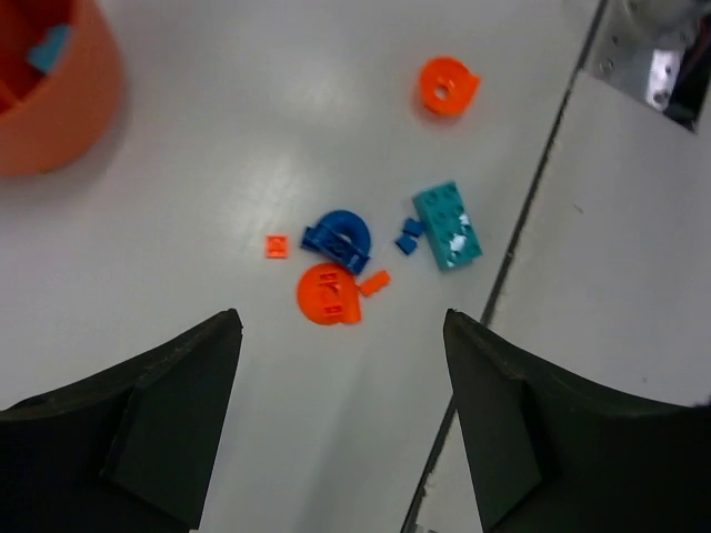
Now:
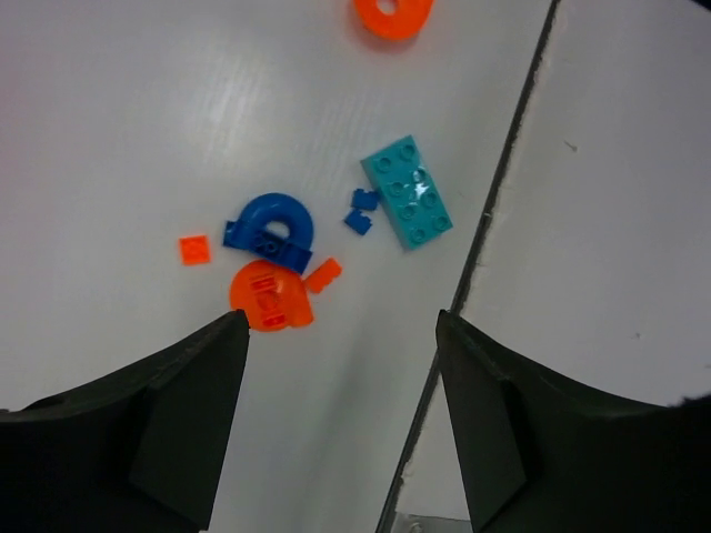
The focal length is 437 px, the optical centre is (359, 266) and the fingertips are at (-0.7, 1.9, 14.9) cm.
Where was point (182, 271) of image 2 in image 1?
[264, 262]
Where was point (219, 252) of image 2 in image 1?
[295, 251]
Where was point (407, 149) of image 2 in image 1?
[450, 189]
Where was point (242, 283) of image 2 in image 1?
[310, 278]
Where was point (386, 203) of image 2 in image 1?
[430, 230]
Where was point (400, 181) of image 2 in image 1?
[443, 212]
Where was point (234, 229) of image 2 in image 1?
[312, 232]
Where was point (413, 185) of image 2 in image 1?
[453, 217]
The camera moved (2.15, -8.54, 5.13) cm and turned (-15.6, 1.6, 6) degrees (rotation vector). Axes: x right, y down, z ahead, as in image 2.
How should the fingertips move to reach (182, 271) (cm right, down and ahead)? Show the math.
In image 1: (264, 262)
Lens distortion: small
Corrected for the turn = (264, 262) rotated by (15.6, -1.6, -6) degrees = (241, 151)
Shift in y = 151 - 271 = -120 px
Pixels from centre = 151 - 266 = -115 px
Depth = (focal length * move down - pixels from centre * move ahead) / shift = (437 * (-8.54) - (-115) * 5.13) / (-120) = (-3731.98 - (-589.95)) / (-120) = -3142.03 / (-120) = 26.2 cm
Right of the camera = (x - centre x) * depth / focal length = (182 - 359) * 26.2 / 437 = -10.6 cm
Down from the camera = (y - centre y) * depth / focal length = (271 - 266) * 26.2 / 437 = 0.3 cm
From the fingertips = (right, down, depth) - fingertips = (-10.6, 0.3, 26.2) - (-0.7, 1.9, 14.9) = (-9.9, -1.6, 11.3) cm
Between the fingers? no
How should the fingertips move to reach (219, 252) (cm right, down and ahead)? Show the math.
In image 1: (295, 251)
Lens distortion: small
Corrected for the turn = (295, 251) rotated by (15.6, -1.6, -6) degrees = (271, 136)
Shift in y = 136 - 252 = -116 px
Pixels from centre = 136 - 266 = -130 px
Depth = (focal length * move down - pixels from centre * move ahead) / shift = (437 * (-8.54) - (-130) * 5.13) / (-116) = (-3731.98 - (-666.9)) / (-116) = -3065.08 / (-116) = 26.4 cm
Right of the camera = (x - centre x) * depth / focal length = (219 - 359) * 26.4 / 437 = -8.5 cm
Down from the camera = (y - centre y) * depth / focal length = (252 - 266) * 26.4 / 437 = -0.8 cm
From the fingertips = (right, down, depth) - fingertips = (-8.5, -0.8, 26.4) - (-0.7, 1.9, 14.9) = (-7.8, -2.7, 11.5) cm
Between the fingers? no
